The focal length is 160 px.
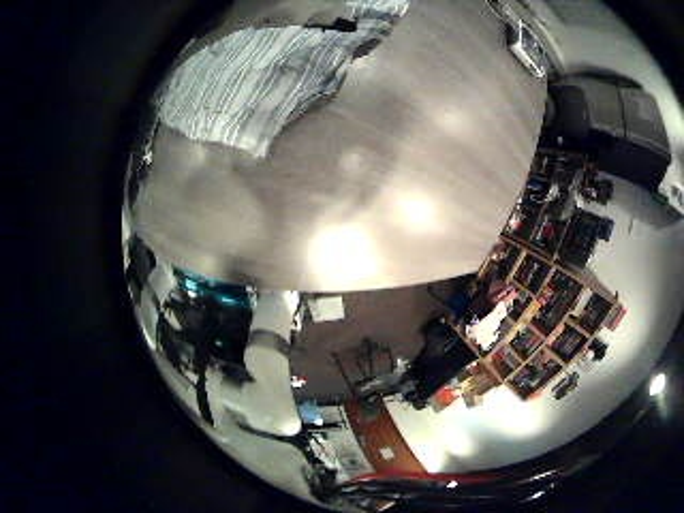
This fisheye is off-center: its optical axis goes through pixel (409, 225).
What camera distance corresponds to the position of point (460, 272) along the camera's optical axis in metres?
0.45

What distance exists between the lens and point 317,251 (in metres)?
0.24

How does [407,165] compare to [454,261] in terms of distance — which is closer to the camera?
[407,165]

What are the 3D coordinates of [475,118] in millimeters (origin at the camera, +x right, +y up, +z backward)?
(137, 226, -283)

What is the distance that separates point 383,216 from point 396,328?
1.88 m

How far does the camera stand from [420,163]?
270mm

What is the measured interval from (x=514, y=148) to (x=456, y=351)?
256.0 centimetres

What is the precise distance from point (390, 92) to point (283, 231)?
27.2 centimetres

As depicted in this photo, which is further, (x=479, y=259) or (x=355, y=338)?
(x=355, y=338)

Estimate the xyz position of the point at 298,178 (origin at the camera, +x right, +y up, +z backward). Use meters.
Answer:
(-0.160, 0.068, -0.194)

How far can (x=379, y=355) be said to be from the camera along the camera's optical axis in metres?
1.79

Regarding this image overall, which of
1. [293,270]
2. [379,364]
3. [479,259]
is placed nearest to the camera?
[293,270]

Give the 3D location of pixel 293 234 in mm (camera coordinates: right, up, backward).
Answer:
(-183, -13, -217)

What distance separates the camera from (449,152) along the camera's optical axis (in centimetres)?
28.8

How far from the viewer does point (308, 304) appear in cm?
102.4

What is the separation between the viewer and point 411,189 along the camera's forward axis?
28.2cm

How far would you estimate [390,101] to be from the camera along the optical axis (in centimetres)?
20.8

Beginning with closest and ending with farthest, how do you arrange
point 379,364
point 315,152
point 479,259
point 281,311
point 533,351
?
point 315,152, point 281,311, point 479,259, point 533,351, point 379,364

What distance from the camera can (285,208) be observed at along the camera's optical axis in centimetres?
19.9

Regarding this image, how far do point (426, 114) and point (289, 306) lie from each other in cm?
51.1

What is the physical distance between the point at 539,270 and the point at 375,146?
2219 millimetres

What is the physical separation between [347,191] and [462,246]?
1.019 ft

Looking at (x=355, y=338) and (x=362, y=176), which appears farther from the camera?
(x=355, y=338)
